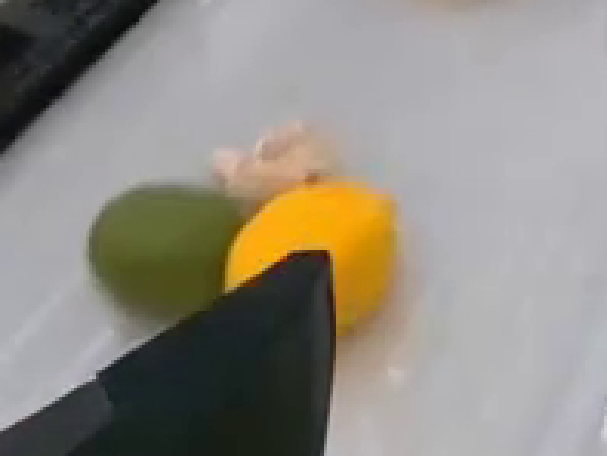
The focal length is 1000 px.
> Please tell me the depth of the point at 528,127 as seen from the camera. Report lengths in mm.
435mm.
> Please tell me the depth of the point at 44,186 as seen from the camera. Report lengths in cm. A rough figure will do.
46cm.
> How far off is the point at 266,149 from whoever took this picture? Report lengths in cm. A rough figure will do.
39cm.
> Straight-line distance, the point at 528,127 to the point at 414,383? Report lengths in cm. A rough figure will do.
14cm.
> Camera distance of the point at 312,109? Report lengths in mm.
469mm.
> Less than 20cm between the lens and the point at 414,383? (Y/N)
N.
